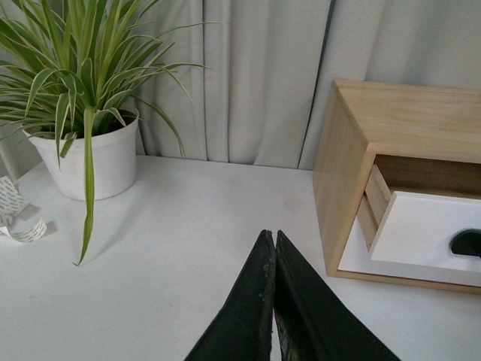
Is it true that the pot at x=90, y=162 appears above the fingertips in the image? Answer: Yes.
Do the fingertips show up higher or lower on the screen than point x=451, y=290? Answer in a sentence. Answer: In the shot, the fingertips appear higher than point x=451, y=290.
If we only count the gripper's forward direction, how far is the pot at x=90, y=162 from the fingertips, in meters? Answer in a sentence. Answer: In the pointing direction, the distance still to close between the jaws and the pot at x=90, y=162 is 0.278m.
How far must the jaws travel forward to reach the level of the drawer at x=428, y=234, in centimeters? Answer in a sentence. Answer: The axial distance from the jaws to the drawer at x=428, y=234 is 12.8cm.
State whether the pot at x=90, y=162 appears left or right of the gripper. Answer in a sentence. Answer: The lateral correction needed for the pot at x=90, y=162 is to the left.
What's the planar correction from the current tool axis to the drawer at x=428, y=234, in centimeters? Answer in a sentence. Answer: In the end effector's frame, pointing the fingers straight at the drawer at x=428, y=234 calls for a shift of 15.8cm to the right and 10.4cm down.
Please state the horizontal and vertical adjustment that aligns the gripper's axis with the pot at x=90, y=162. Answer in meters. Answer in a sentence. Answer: The in-plane displacement from the gripper axis to the pot at x=90, y=162 amounts to 0.208m to the left and 0.105m down.
